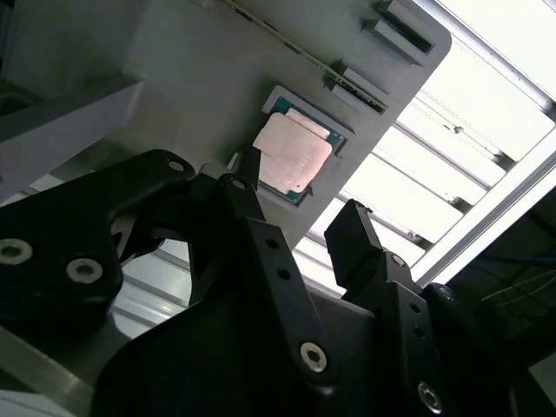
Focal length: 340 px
Along the camera's viewing axis, the cpu seen at x=293, y=152 is 21 centimeters out.
The estimated distance from pixel x=148, y=268 to the cpu seen at x=293, y=152 is 16 centimeters.
Of pixel x=439, y=96 and pixel x=304, y=353, the one sitting further away is pixel x=439, y=96.
The image puts pixel x=148, y=268 at a depth of 28 centimeters.
Along the camera's viewing axis, pixel x=309, y=248 is 27 centimeters out.
The estimated depth of pixel x=447, y=69 from the camera is 21 centimeters.
The distance between the camera and pixel x=551, y=317 comes out to 134 centimeters.
